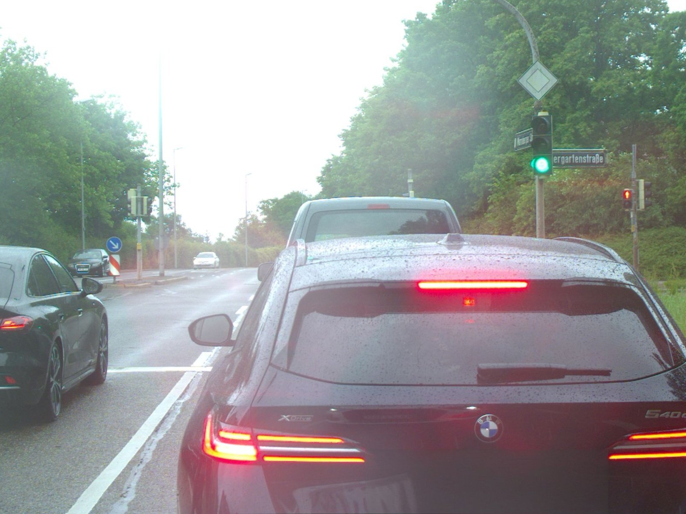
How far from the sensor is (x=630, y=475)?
4.15 m

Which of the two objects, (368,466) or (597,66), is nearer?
(368,466)

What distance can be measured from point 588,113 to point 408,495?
54.5m

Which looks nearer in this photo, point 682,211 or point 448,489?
point 448,489

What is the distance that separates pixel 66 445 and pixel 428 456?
7143 mm

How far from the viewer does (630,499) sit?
416 centimetres

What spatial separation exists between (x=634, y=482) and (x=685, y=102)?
56292 millimetres

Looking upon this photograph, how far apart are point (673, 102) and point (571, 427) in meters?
56.6

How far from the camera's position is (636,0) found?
59016mm

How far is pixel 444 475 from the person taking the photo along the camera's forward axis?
4.21 metres

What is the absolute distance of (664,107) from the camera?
59.5 metres

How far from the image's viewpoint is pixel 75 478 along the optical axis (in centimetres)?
929

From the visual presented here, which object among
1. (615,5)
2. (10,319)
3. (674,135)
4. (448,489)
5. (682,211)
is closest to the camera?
(448,489)

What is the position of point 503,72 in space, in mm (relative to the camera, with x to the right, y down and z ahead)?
(6787, -7751, 62286)

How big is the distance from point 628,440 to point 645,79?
179ft

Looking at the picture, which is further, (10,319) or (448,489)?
(10,319)

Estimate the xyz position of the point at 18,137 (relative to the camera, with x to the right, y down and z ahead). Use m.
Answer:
(-17.53, -6.43, 79.59)

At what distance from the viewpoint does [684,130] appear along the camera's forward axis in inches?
2091

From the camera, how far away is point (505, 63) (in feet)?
213

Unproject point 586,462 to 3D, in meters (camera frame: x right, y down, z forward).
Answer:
(0.68, 0.58, 4.15)

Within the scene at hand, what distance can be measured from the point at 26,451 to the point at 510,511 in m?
7.23

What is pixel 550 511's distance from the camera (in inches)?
163

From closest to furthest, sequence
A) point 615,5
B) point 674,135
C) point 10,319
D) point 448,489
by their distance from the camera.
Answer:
point 448,489 < point 10,319 < point 674,135 < point 615,5
